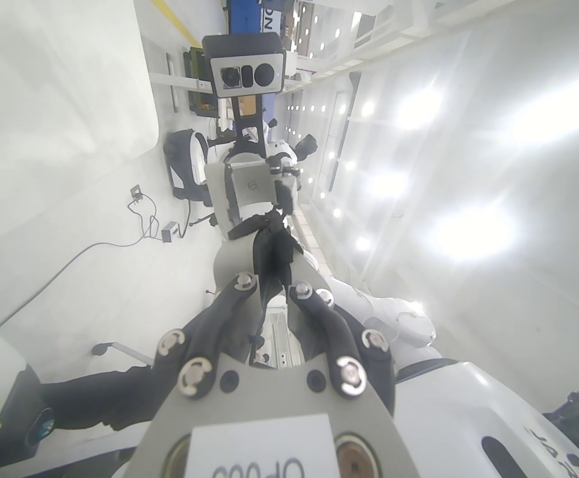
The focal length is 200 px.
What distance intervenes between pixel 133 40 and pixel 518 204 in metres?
4.190

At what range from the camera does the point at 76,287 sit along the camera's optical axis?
102.7cm

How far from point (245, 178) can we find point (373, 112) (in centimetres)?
620.3

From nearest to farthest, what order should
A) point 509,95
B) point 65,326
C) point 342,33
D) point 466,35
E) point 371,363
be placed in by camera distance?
point 371,363
point 65,326
point 509,95
point 466,35
point 342,33

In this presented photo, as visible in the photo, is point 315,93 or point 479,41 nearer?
point 479,41

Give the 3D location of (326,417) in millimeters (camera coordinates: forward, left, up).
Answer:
(51, -12, -45)

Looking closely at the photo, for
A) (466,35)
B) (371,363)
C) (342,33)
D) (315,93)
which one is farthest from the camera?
(315,93)

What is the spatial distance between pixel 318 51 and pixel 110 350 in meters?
7.781

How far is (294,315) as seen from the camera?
0.089 metres

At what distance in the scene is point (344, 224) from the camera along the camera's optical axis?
6.147 m

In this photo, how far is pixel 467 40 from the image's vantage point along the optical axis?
327.6cm

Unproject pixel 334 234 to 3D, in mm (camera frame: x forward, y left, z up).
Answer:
(6628, -1834, 106)

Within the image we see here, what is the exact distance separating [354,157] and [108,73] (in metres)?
6.287

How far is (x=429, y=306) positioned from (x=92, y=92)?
4.998 metres

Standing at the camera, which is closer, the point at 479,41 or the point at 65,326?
the point at 65,326

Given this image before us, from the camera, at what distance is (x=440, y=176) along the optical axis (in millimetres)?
3607

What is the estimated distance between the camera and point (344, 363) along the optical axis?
62 millimetres

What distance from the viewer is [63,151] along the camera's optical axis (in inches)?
7.75

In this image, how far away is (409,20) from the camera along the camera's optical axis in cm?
381.4

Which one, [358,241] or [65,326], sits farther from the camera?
[358,241]

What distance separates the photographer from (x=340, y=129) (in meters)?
6.292

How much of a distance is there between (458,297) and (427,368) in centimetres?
416.0

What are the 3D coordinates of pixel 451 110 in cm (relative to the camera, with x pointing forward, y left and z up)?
(346.5, -296.8, 217.6)
